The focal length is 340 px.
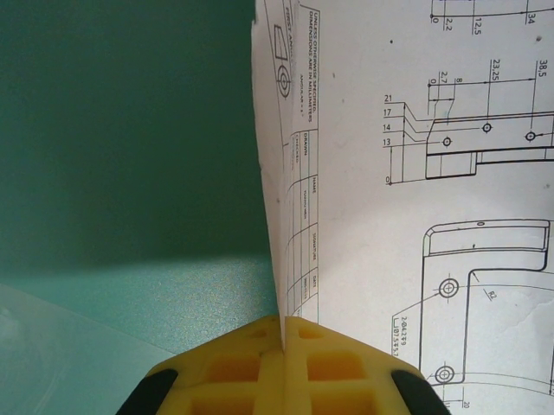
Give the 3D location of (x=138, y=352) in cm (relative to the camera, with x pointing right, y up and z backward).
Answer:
(-5.0, -5.2, -12.4)

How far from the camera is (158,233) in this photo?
0.115 m

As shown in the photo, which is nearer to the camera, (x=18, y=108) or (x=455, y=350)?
(x=18, y=108)

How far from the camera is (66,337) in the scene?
0.390ft

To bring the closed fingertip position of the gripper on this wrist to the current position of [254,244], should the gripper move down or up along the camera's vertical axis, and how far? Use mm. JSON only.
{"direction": "up", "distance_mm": 22}

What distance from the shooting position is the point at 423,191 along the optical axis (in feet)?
0.391

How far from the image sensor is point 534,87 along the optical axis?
0.372 feet

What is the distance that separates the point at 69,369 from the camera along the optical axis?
0.399 ft

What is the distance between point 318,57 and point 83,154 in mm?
79

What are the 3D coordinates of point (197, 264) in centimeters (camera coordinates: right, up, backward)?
(-2.7, -1.9, -12.0)

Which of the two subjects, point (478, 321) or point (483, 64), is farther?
point (478, 321)

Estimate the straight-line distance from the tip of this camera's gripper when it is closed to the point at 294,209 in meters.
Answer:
0.040

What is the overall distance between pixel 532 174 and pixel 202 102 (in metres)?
0.117

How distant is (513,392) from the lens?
13.6cm

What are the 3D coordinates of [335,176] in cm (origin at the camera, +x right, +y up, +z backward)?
(2.0, 1.1, -11.2)

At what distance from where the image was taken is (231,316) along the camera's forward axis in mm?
126

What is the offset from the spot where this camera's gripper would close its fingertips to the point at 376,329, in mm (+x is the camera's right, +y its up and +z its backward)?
(37, -11, -34)

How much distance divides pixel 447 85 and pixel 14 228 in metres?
0.148

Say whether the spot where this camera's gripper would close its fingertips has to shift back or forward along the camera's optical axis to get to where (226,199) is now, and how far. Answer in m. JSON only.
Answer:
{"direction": "forward", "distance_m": 0.023}

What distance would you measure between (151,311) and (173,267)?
0.061 feet

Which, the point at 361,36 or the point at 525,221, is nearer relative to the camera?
the point at 361,36

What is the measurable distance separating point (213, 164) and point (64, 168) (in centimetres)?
4.6

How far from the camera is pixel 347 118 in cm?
10.8

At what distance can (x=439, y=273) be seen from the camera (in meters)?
0.127
